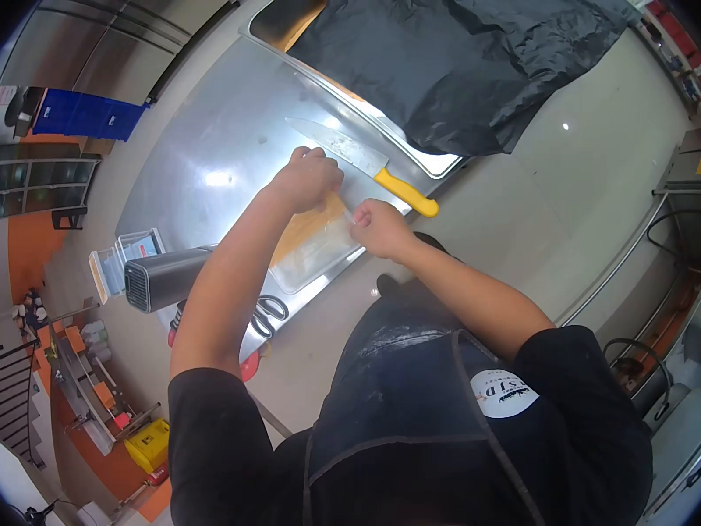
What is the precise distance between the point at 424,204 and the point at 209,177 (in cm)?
52.2

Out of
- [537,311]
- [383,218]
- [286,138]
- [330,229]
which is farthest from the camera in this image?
[286,138]

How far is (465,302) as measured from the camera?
0.339 m

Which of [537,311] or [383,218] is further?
[383,218]

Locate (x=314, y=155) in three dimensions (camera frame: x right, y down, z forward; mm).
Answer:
(-57, -168, 399)

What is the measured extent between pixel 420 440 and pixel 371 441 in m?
0.038

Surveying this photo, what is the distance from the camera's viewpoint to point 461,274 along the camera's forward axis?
1.125 ft

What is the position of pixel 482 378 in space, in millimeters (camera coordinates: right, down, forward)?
(133, 116, 232)

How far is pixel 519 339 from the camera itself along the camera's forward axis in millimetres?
302

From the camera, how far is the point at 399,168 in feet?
1.628

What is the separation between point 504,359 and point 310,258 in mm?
373

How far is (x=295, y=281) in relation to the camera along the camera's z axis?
517 mm

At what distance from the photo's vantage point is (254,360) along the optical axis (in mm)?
1190

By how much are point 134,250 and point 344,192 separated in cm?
64.8

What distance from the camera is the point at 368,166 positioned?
505mm

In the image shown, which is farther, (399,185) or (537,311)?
(399,185)

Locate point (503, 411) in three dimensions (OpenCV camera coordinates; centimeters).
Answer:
(13.2, 12.7, 18.1)

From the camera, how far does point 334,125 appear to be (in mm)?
510

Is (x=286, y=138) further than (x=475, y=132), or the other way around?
(x=286, y=138)

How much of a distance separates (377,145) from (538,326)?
42.7 centimetres

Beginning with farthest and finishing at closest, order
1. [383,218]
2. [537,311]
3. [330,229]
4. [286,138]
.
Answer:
[286,138], [330,229], [383,218], [537,311]

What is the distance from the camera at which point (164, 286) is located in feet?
1.733

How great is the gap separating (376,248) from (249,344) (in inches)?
17.27
